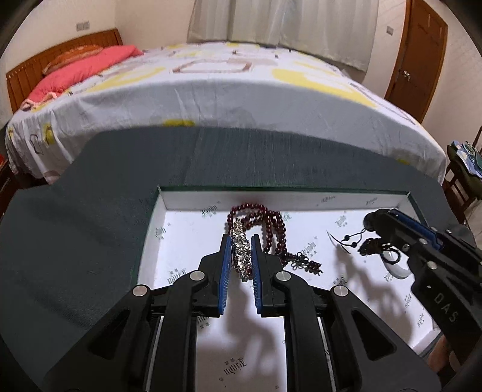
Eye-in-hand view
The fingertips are 4 cm off the tabletop.
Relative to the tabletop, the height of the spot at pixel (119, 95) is 8 cm.
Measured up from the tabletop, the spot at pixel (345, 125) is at 4 cm.
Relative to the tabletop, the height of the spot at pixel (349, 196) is 3 cm.
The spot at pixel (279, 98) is 7 cm above the tabletop.
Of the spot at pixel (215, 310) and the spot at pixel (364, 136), the spot at pixel (364, 136) is lower.
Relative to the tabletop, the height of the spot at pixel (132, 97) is 7 cm.
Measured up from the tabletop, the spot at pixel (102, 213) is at 0 cm.
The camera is 15 cm above the tabletop.
